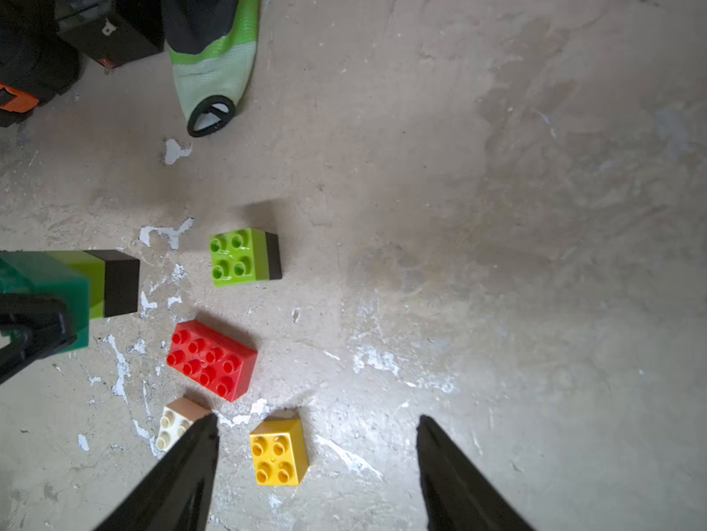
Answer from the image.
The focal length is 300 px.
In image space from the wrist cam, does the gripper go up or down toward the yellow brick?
down
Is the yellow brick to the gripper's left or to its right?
left
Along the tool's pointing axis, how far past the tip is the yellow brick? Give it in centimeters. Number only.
6.6
